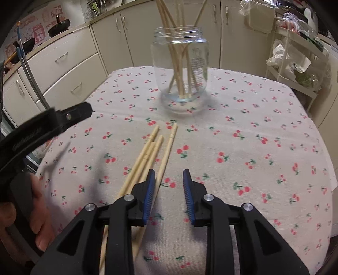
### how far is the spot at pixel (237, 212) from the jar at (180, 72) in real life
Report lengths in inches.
about 6.7 in

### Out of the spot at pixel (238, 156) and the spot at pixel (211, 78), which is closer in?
the spot at pixel (238, 156)

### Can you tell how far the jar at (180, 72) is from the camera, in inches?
about 6.3 in

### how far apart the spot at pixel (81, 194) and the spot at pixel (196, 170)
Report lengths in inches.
about 5.6 in

